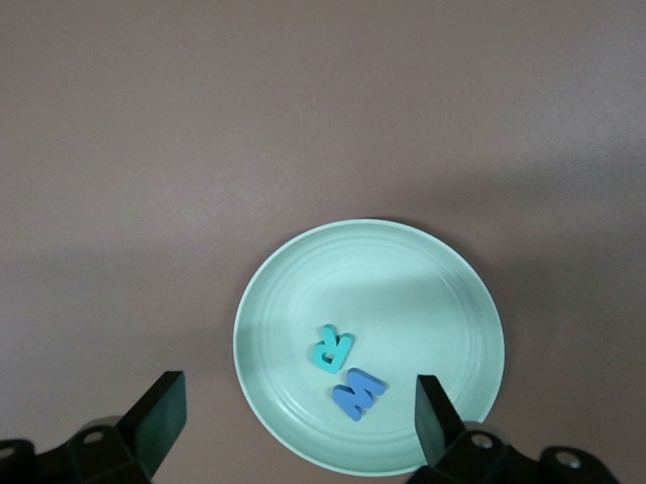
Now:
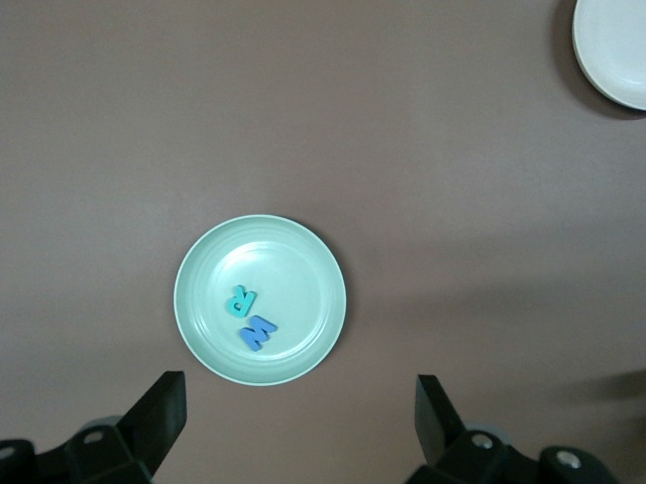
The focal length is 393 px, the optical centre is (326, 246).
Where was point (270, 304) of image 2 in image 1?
[376, 352]
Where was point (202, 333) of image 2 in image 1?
[277, 394]
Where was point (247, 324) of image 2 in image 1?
[342, 380]
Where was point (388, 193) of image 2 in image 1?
[569, 169]
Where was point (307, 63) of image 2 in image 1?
out of view
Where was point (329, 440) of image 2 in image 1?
out of view
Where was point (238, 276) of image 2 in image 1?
[326, 311]
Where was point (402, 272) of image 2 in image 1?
[591, 300]
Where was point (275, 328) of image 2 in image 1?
[384, 387]
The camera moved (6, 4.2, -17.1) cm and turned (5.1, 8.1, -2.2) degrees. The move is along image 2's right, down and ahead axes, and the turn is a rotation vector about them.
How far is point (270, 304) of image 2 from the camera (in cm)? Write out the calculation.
Same point in image 1: (376, 352)
Lens distortion: small
Corrected for the turn = (376, 352) rotated by (-5.1, -8.1, 2.2) degrees = (316, 390)
Parallax in y = 390 - 304 = 86 px
Pixels from centre = 390 - 246 = 144 px
Depth = (focal length × move down - pixels from centre × move ahead) / parallax = (393 × 4.2 - 144 × (-17.1)) / 86 = (1650.6 - (-2462.4)) / 86 = 4113 / 86 = 47.8 cm
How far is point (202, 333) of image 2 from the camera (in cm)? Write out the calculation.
Same point in image 1: (277, 394)
Lens distortion: small
Corrected for the turn = (277, 394) rotated by (-5.1, -8.1, 2.2) degrees = (209, 437)
Parallax in y = 437 - 333 = 104 px
Pixels from centre = 437 - 246 = 191 px
Depth = (focal length × move down - pixels from centre × move ahead) / parallax = (393 × 4.2 - 191 × (-17.1)) / 104 = (1650.6 - (-3266.1)) / 104 = 4916.7 / 104 = 47.3 cm
